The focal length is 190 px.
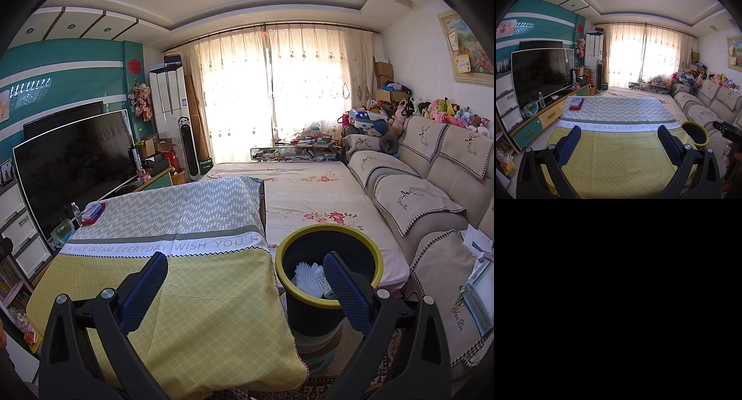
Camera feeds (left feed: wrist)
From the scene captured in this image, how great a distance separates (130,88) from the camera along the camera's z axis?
1.863 meters

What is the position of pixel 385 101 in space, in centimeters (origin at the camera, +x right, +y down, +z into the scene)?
(179.4, -128.2, 166.9)

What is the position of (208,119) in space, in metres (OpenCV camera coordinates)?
(-0.582, -1.297, 2.776)

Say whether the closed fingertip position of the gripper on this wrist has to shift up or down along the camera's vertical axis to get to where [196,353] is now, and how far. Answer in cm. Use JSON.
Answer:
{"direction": "down", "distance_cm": 15.0}

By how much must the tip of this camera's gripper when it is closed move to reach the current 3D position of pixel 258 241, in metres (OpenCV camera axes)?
(0.025, 0.040, 0.223)

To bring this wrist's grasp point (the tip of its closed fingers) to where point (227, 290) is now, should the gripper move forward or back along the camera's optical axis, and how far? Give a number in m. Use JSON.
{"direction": "forward", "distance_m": 0.134}

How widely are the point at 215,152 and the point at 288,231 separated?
221.2cm

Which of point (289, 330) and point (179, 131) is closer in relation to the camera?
point (289, 330)

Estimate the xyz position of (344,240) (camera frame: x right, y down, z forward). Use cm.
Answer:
(24.0, 9.6, 41.1)

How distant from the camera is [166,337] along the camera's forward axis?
0.189 metres

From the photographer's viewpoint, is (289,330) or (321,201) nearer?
(289,330)

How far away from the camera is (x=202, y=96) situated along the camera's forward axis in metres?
2.597

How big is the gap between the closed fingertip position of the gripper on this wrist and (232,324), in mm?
149

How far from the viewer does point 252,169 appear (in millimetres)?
2319

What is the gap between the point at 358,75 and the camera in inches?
75.58

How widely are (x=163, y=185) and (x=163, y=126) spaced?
91.4cm

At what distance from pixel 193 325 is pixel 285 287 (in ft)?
0.561

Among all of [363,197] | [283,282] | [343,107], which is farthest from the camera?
[343,107]

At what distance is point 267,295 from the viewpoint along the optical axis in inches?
9.65

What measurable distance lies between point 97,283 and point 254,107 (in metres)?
2.802

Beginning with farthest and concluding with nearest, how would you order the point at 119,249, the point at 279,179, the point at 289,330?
1. the point at 279,179
2. the point at 119,249
3. the point at 289,330

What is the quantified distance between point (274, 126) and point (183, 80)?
59.46 inches

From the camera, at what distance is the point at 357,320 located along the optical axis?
60 millimetres

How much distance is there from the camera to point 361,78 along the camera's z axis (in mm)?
1925

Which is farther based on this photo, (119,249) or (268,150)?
(268,150)

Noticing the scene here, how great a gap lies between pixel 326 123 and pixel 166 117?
2.308 metres

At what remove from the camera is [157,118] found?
229.7 centimetres
